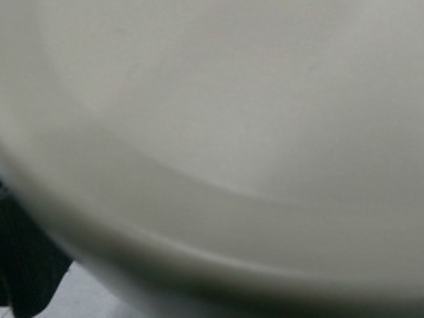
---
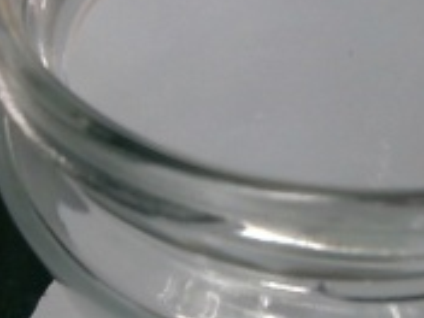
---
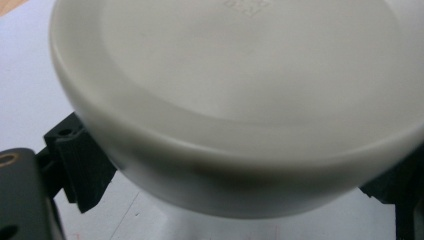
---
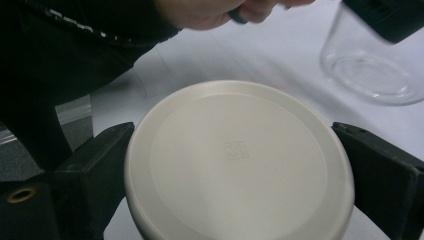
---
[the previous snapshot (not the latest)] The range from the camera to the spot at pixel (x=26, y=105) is 222 millimetres.
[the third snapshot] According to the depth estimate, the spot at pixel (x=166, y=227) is 168 millimetres from the camera.
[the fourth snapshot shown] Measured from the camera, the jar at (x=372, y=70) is 277 millimetres away.
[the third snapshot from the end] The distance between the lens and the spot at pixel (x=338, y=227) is 66 millimetres.
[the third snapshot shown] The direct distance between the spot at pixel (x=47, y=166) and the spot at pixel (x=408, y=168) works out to 117 millimetres.
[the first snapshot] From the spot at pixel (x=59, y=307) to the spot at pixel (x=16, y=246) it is 68 millimetres.
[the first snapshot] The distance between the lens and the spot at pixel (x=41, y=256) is 78 millimetres.
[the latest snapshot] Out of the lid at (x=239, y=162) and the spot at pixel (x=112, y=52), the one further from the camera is the spot at pixel (x=112, y=52).
